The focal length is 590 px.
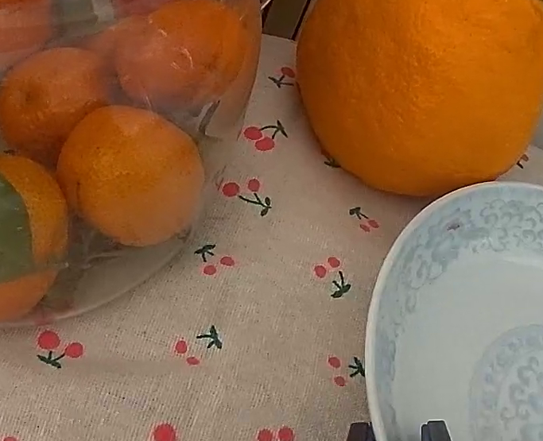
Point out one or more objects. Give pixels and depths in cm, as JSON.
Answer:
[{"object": "cherry-print cloth", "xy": [45, 397], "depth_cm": 14.6}]

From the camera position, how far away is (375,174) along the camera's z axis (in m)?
0.21

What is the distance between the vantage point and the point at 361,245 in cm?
20.5

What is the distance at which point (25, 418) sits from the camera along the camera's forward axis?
14.1cm

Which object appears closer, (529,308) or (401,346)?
(401,346)

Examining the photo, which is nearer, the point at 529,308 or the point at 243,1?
the point at 243,1

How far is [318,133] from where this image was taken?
21.9 centimetres

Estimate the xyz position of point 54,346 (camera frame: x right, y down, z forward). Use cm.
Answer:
(-6.2, 3.3, 15.5)

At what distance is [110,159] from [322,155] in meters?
0.10

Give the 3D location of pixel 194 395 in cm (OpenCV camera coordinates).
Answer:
(-2.2, 4.7, 15.8)

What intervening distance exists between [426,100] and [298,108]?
0.07 m

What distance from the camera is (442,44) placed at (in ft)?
0.57

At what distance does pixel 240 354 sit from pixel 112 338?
38mm

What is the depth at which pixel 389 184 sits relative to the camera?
8.24 inches

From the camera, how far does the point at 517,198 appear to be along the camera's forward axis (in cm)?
20.3

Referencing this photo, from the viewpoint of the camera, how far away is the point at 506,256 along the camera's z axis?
20.8 centimetres

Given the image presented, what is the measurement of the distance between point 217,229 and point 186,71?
0.194 ft

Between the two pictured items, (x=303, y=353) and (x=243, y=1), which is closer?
(x=243, y=1)
